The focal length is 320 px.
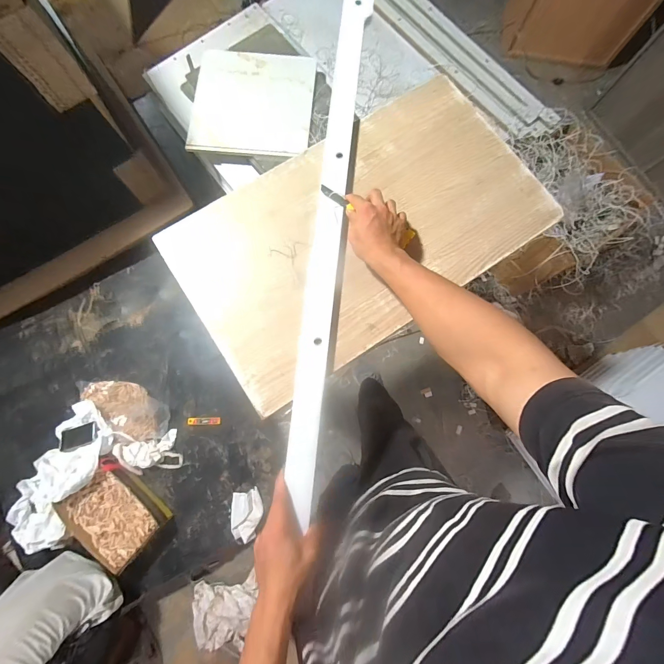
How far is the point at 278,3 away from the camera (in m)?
1.33

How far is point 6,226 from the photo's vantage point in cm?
122.6

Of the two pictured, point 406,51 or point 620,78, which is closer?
point 406,51

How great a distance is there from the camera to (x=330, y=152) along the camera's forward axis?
58.9cm

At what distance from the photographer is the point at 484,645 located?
7.58 inches

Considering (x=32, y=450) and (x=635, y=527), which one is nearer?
(x=635, y=527)

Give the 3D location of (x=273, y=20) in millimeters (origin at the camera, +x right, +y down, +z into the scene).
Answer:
(-238, -1277, 1305)

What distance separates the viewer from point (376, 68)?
1.29 m

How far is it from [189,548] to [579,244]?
1808mm

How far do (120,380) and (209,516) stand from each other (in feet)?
2.18

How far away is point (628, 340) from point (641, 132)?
95.8 cm

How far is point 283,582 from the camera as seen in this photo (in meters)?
0.42

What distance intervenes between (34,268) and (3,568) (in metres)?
1.15

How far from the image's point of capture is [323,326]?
0.54m

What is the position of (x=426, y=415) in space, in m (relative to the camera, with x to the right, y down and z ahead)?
(0.420, 0.370, 1.419)

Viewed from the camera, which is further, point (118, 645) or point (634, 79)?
point (634, 79)

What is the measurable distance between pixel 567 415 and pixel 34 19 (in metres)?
1.35

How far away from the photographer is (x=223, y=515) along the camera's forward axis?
4.033 ft

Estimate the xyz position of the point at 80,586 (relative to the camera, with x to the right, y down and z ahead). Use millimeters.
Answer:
(-799, 808, 1011)

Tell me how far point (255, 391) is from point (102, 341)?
1.19 m

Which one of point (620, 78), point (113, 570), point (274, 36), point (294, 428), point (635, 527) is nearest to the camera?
point (635, 527)

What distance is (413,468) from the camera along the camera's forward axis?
588 mm

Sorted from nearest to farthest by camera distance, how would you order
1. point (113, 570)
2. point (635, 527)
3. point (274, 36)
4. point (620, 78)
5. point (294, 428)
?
1. point (635, 527)
2. point (294, 428)
3. point (113, 570)
4. point (274, 36)
5. point (620, 78)
